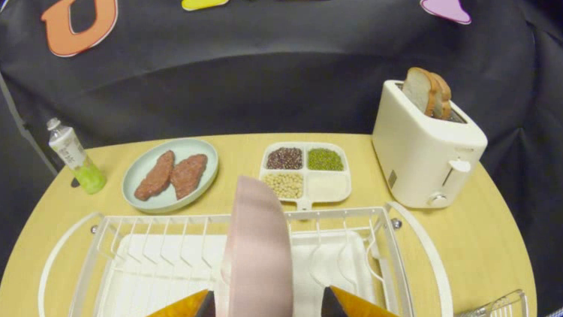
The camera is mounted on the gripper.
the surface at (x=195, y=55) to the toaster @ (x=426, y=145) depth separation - 21.9 cm
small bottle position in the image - (x=75, y=155)
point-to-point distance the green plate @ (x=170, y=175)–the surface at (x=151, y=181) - 4.4 cm
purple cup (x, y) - Not in the image
